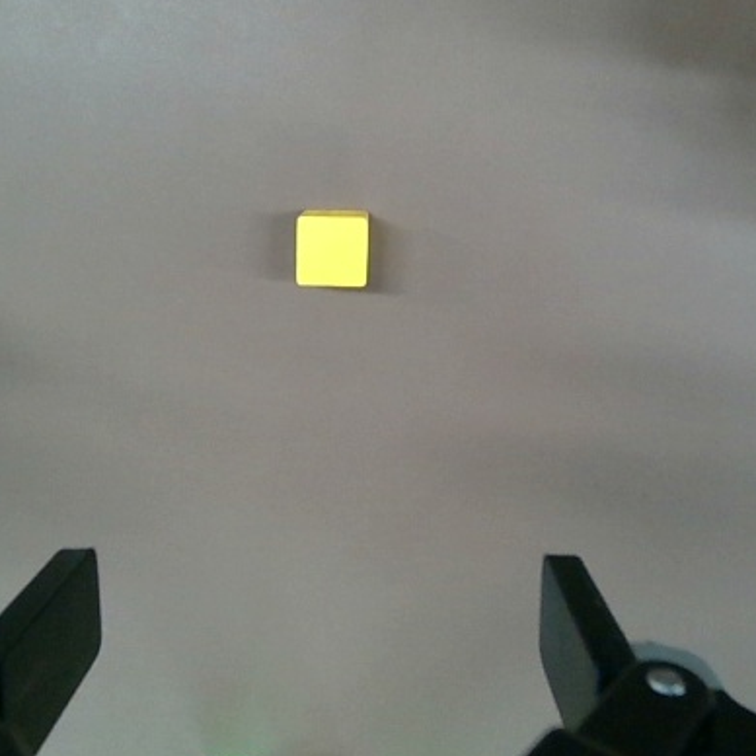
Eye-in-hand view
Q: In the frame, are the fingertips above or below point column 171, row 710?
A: above
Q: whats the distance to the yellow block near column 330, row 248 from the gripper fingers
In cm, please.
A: 37.8 centimeters
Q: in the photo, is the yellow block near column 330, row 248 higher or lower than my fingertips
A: higher
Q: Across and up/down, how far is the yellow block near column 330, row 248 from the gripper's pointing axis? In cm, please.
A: 1.8 centimeters left, then 5.2 centimeters up
